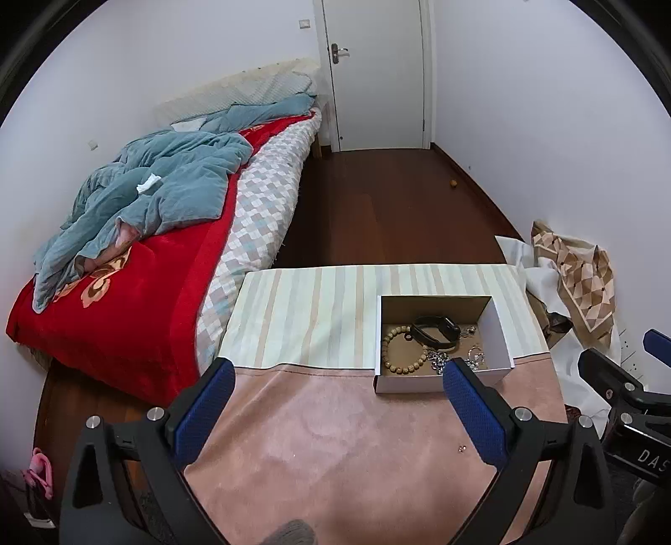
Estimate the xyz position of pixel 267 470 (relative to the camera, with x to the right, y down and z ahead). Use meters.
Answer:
(-0.092, 0.242, 0.264)

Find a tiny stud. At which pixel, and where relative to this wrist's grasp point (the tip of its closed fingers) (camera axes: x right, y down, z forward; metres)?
(463, 448), offset (0.165, 0.180, 0.129)

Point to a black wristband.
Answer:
(434, 331)

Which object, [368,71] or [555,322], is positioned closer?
[555,322]

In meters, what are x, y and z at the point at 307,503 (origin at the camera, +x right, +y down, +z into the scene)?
(-0.038, 0.271, 0.232)

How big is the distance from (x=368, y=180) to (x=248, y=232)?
52.26 inches

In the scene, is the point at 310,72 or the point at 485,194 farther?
the point at 310,72

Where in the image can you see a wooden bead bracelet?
(398, 349)

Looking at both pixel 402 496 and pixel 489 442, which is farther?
pixel 402 496

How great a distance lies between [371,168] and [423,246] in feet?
3.163

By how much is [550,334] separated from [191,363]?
3.115 ft

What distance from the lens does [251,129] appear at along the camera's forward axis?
4.318 feet

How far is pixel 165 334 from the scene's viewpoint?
0.365 meters

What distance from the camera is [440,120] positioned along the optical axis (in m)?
1.729

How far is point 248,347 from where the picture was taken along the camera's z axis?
1.299ft

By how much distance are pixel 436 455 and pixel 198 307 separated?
1.425 feet

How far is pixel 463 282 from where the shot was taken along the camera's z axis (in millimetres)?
447

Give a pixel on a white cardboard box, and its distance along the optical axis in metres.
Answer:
(499,327), 0.305 metres

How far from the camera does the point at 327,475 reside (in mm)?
259

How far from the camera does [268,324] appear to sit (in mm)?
424

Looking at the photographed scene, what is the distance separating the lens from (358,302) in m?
0.434

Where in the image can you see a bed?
(125, 260)
